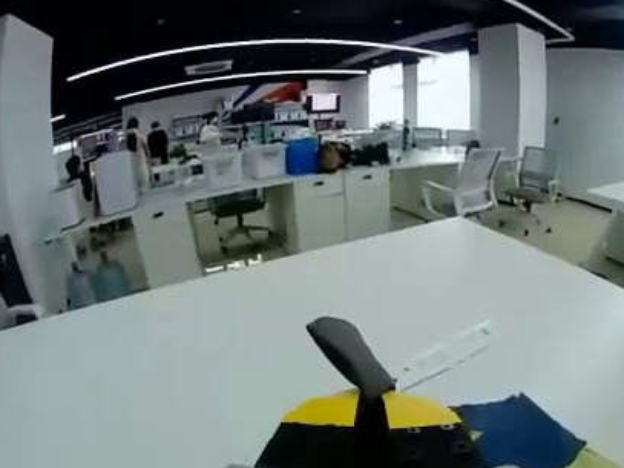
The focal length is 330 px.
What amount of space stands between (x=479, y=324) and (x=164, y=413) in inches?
24.83

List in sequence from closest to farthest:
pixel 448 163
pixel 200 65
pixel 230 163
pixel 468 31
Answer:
1. pixel 230 163
2. pixel 448 163
3. pixel 468 31
4. pixel 200 65

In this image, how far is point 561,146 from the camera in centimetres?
372.1

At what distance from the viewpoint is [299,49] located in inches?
220.52

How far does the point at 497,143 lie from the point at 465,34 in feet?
7.11

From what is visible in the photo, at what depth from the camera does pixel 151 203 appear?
2.11 m

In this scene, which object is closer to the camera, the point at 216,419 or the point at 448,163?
the point at 216,419

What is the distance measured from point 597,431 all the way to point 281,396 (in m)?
0.52

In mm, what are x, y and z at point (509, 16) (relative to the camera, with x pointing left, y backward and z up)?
(-2376, -2907, 2917)

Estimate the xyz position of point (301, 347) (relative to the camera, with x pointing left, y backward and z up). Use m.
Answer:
(0.025, -0.603, -0.218)

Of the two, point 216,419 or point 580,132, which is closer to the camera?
point 216,419

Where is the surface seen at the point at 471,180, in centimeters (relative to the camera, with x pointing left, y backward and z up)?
(-116.3, -216.7, 41.3)

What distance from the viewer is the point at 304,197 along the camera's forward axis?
235.4cm

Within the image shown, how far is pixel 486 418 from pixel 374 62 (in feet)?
23.16

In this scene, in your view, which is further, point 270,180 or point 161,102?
point 161,102

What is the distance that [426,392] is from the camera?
448 mm

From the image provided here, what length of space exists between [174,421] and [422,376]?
42.9cm

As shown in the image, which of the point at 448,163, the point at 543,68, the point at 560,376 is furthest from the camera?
the point at 543,68

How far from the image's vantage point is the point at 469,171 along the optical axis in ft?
7.01

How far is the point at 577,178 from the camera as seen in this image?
11.789 feet

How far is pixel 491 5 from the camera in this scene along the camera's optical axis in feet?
8.96

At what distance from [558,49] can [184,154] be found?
19.985 feet

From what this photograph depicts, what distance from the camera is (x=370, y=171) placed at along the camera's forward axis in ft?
8.09
